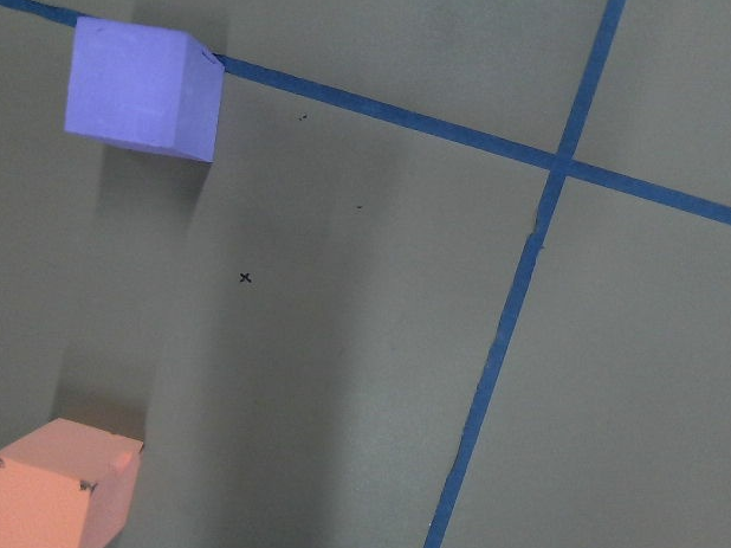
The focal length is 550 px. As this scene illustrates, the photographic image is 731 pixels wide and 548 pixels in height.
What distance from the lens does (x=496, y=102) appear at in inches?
13.10

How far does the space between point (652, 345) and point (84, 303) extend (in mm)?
361

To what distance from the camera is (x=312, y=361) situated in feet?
1.151

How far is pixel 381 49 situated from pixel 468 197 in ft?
0.345

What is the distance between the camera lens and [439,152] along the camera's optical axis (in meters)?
0.337

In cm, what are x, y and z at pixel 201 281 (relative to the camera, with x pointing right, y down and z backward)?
(-10.4, 0.5, -35.0)

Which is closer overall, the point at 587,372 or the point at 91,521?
the point at 91,521

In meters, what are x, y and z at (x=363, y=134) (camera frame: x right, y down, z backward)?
(-0.001, -0.086, -0.338)

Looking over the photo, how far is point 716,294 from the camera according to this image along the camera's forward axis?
1.099 ft

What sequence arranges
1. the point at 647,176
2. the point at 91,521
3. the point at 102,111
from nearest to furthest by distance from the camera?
the point at 102,111 < the point at 91,521 < the point at 647,176

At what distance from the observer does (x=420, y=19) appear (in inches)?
13.05

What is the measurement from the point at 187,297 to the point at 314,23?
189 millimetres

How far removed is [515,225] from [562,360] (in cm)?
9.0

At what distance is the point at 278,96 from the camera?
33.9 centimetres

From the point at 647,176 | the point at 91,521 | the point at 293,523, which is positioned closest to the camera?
the point at 91,521

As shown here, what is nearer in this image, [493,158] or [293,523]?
[493,158]

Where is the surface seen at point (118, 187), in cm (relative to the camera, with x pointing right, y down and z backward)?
(-15.6, -5.5, -34.8)

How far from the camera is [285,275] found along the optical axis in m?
0.347

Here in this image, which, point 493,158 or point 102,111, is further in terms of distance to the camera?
point 493,158

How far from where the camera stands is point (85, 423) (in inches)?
14.22

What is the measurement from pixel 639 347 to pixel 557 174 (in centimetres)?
11.9

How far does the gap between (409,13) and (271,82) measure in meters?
0.094

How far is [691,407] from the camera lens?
0.341 meters
